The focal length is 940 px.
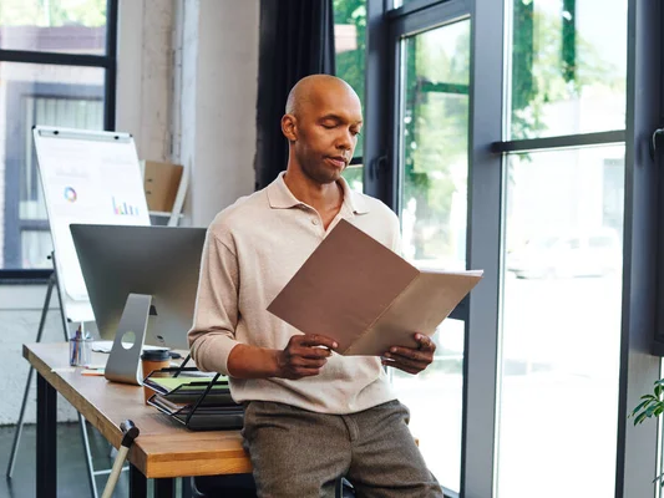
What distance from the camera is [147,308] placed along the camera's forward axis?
2.67 meters

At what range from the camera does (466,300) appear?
138 inches

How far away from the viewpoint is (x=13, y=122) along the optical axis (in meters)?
5.43

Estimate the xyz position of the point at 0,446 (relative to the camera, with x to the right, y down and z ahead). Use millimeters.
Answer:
(-1698, 1012, 4847)

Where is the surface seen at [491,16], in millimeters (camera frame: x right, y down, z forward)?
(596, -868, 3518)

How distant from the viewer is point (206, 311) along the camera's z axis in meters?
1.89

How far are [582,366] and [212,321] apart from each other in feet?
5.47

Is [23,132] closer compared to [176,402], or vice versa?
[176,402]

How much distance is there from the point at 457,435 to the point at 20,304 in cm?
271

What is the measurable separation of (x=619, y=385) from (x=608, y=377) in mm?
278

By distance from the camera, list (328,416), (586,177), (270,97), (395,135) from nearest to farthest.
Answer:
1. (328,416)
2. (586,177)
3. (395,135)
4. (270,97)

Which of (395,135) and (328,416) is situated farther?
(395,135)

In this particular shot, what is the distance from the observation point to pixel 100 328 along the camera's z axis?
9.34ft

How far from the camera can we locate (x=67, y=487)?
4116 millimetres

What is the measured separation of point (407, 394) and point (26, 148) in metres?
2.75

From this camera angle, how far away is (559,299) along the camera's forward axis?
3.26 meters

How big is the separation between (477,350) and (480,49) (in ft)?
3.68

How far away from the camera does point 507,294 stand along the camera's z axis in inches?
140

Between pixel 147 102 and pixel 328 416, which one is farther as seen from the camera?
pixel 147 102

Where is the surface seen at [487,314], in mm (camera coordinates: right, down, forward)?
(584, 245, 3532)

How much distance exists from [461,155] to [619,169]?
0.88 m

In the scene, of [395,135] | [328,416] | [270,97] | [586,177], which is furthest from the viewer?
[270,97]

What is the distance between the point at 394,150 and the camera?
415 centimetres
